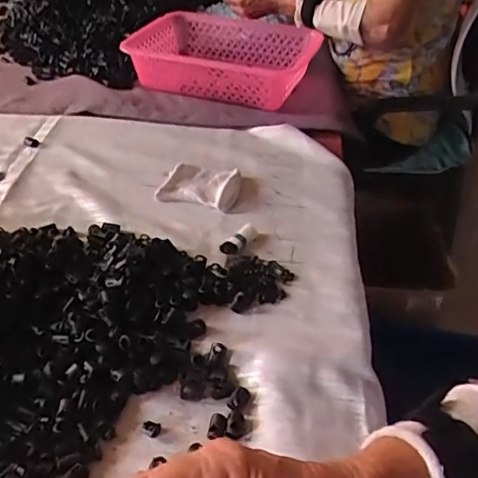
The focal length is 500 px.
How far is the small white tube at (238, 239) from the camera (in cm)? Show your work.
Edge pixels: (222, 253), (255, 227)
Real span ≈ 4.5 cm
Span in pixels = √((255 - 222)² + (253 - 227)²) = 42 px
Distance = focal length · real span / span in pixels = 500 · 4.5 / 42 = 53.6 cm
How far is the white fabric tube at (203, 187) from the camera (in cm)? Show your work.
Edge pixels: (162, 183), (239, 196)
Real span ≈ 9.6 cm
Span in pixels = √((239 - 162)² + (196 - 183)²) = 78 px
Distance = focal length · real span / span in pixels = 500 · 9.6 / 78 = 61.5 cm
